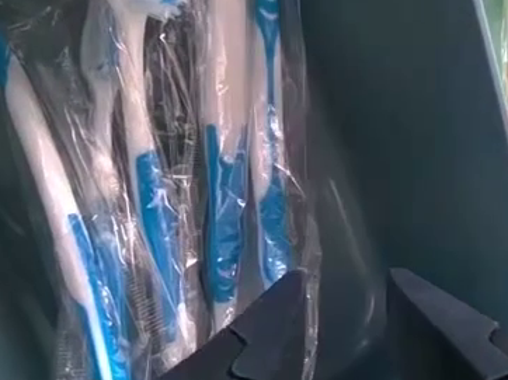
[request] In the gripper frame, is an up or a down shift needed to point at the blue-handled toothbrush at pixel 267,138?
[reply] up
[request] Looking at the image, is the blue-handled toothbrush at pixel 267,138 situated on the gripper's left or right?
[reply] left
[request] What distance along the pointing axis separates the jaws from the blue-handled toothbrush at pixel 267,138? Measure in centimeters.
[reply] 4.4 cm
